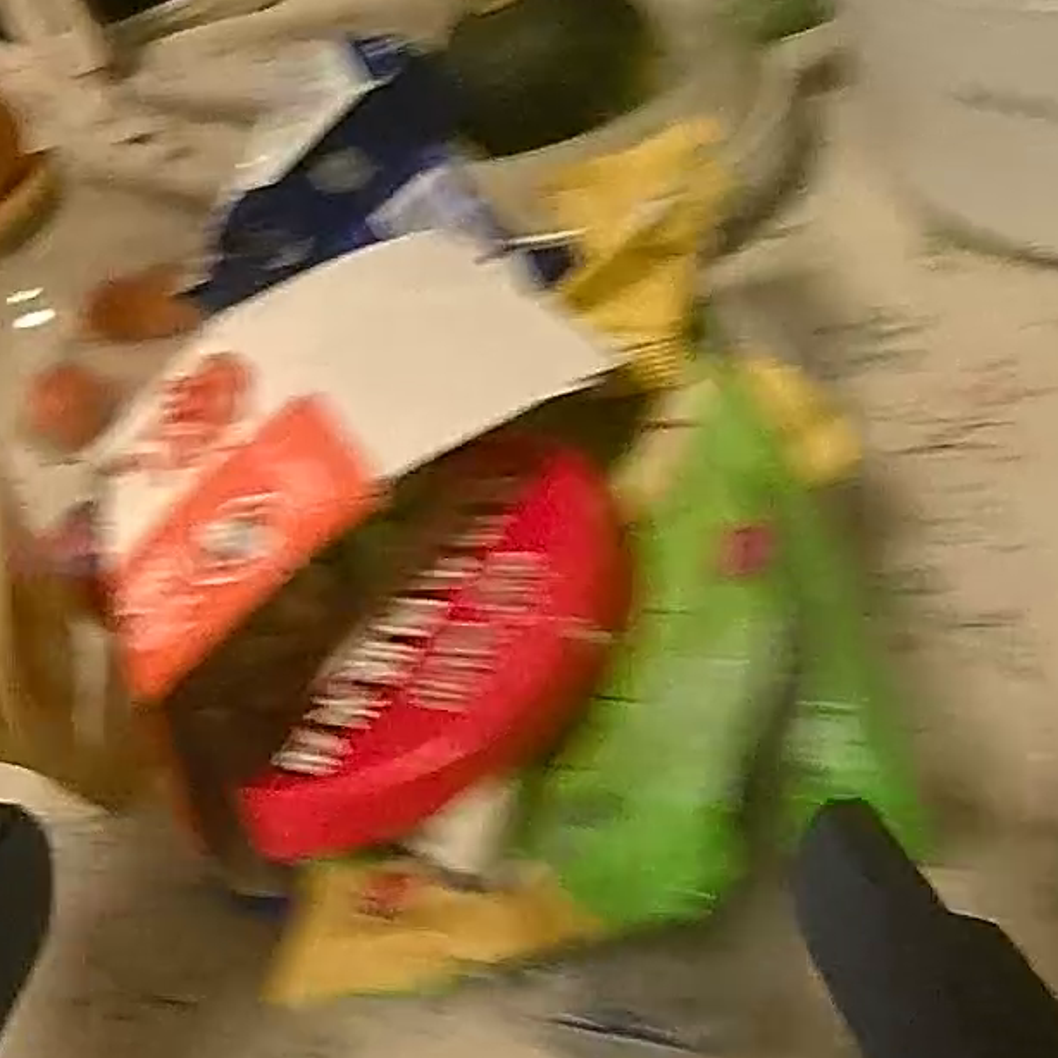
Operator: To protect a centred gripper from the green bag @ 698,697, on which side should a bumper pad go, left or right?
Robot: right
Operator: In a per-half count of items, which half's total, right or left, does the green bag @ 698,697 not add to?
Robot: left
